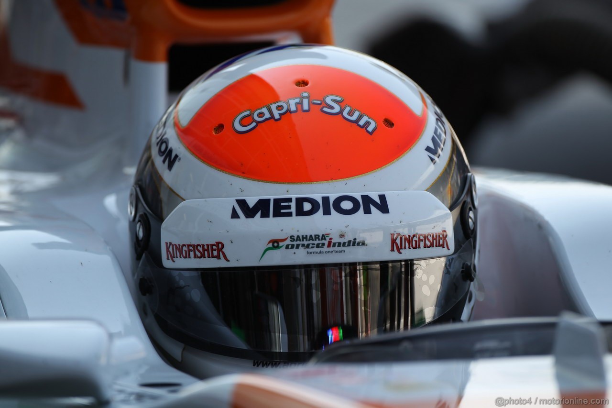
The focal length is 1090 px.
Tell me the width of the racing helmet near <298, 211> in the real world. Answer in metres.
0.260 meters
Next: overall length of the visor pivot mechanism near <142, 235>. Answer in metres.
0.035 meters
